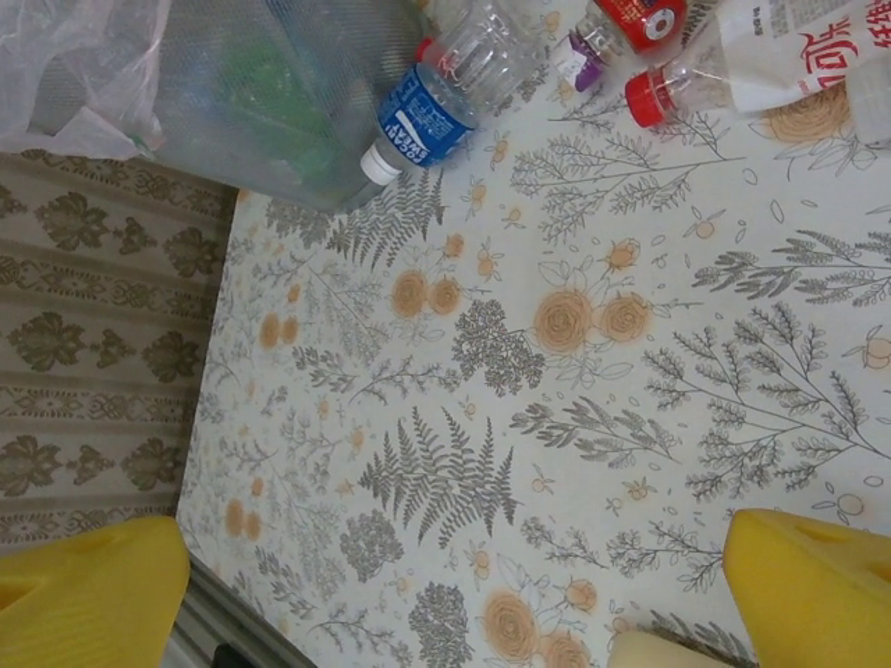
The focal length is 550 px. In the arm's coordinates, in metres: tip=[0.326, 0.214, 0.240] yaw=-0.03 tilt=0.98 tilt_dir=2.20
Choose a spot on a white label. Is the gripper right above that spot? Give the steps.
White label: pixel (815, 48)
Where the gripper would land: (775, 500)
Offset right in the image ~ 0.055 m
Offset up in the image ~ 0.203 m
Image right, in the arm's axes = (cos(yaw), sin(yaw)) = (cos(-0.03), sin(-0.03)) = (1.000, -0.030)
Image up, in the arm's axes = (-sin(yaw), cos(yaw)) = (0.030, 1.000)
Move = offset right * image right + offset up * image up = 0.055 * (1.000, -0.030) + 0.203 * (0.030, 1.000) = (0.061, 0.201) m
New position = tip + move = (0.326, 0.214) + (0.061, 0.201) = (0.387, 0.415) m
Length of the move = sqrt(0.061**2 + 0.201**2) = 0.210 m
Lined up (within 0.02 m)? 0.210 >= 0.02, so no
